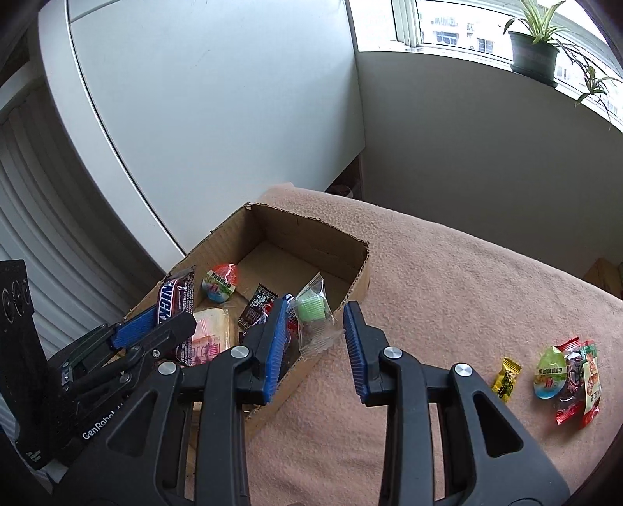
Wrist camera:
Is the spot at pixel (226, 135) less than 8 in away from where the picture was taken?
no
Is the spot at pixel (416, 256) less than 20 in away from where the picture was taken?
yes
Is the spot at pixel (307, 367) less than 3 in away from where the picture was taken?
no
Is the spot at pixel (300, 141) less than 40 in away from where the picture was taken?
yes
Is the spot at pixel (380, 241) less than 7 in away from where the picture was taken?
no
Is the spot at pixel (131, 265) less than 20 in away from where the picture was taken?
yes
